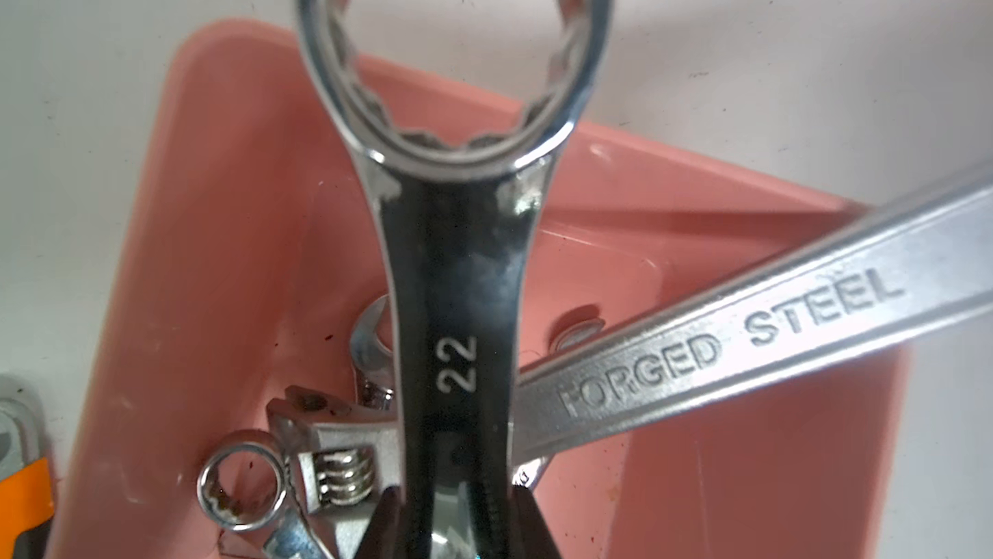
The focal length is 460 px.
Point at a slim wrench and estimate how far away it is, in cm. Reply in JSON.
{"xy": [628, 373], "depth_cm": 10.6}
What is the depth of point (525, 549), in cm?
7.4
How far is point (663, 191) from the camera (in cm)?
11.1
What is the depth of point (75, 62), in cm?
15.6
